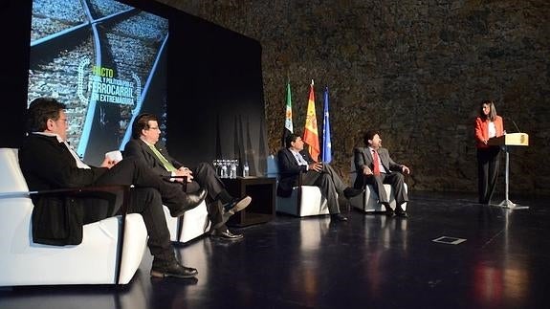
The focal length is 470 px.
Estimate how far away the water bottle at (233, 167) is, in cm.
446.5
